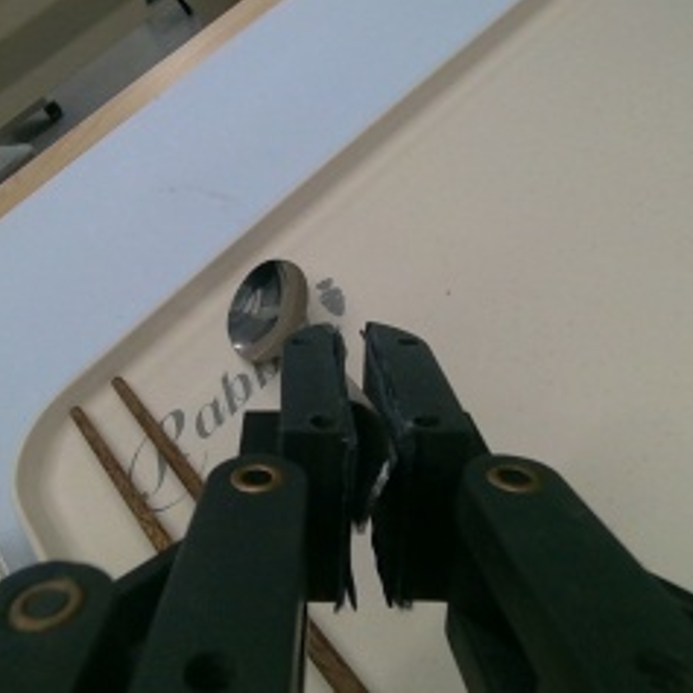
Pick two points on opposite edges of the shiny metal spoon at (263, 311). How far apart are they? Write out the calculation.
Actual size ~ 3.5 cm
Endpoints: (234, 348), (299, 269)
Apparent size = sqrt((299 - 234)**2 + (348 - 269)**2) = 102 px
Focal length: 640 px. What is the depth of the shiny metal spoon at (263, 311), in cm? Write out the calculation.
Distance from the camera = focal length * actual size / apparent size = 640 * 3.5 / 102 = 22.0 cm
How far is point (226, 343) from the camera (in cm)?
22.9
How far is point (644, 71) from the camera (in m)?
0.238
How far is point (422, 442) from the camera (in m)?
0.077
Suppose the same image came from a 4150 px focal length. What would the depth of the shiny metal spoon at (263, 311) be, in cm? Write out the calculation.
Distance from the camera = focal length * actual size / apparent size = 4150 * 3.5 / 102 = 142.4 cm
